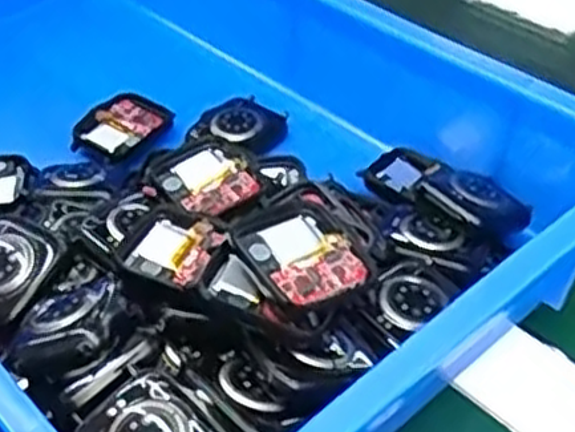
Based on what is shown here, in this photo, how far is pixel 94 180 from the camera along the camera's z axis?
15.07 inches

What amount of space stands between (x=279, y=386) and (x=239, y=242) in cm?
5.0

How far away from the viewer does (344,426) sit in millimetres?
243

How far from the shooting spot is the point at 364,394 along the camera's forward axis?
0.250 m

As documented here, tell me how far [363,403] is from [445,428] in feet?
0.255

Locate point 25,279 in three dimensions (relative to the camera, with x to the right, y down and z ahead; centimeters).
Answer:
(-9.3, 2.3, 30.0)

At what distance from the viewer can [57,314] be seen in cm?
27.5

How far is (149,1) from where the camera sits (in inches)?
21.79

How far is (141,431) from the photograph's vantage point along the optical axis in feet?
0.783

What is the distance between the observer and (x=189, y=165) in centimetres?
35.0

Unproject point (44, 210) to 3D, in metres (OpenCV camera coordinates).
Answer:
(-0.103, -0.002, 0.359)

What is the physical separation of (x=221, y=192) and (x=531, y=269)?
0.390ft

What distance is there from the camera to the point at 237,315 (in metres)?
0.275

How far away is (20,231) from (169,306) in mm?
67

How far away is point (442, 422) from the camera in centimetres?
31.6

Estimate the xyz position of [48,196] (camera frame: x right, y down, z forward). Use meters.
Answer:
(-0.104, -0.009, 0.367)
